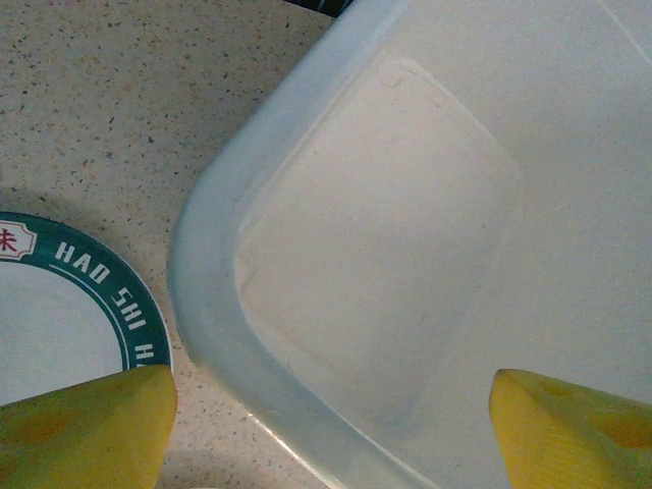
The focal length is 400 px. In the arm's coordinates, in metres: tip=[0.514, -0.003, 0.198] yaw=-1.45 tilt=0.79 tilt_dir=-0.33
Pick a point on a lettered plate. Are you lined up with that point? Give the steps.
Lettered plate: at (83, 320)
Where the gripper would land if it went straight down: (319, 385)
Offset right in the image: about -0.080 m
Offset up in the image: about 0.018 m
Image right, in the arm's axes = (cos(yaw), sin(yaw)) = (cos(-1.45), sin(-1.45)) = (0.121, -0.993)
Image up, in the arm's axes = (-sin(yaw), cos(yaw)) = (0.993, 0.121)
Move = offset right * image right + offset up * image up = -0.080 * (0.121, -0.993) + 0.018 * (0.993, 0.121) = (0.008, 0.082) m
Goal = tip + move = (0.514, -0.003) + (0.008, 0.082) = (0.522, 0.079) m
Distance to move = sqrt(0.008^2 + 0.082^2) = 0.082 m
Lined up (within 0.02 m)? 0.082 >= 0.02, so no
